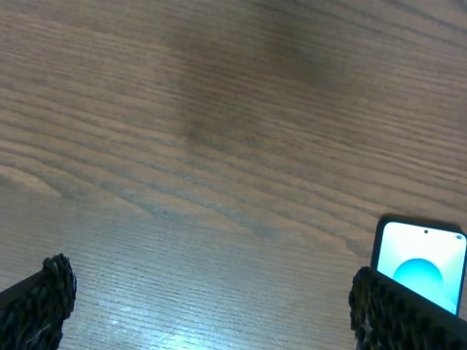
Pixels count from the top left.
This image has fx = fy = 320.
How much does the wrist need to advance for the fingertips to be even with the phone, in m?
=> Close to 0.138 m.
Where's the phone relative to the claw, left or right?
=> Right for the phone.
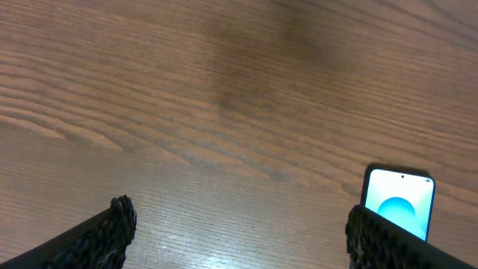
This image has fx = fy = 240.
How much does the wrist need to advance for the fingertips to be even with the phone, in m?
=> Close to 0.141 m.
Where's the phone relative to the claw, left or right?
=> Right for the phone.
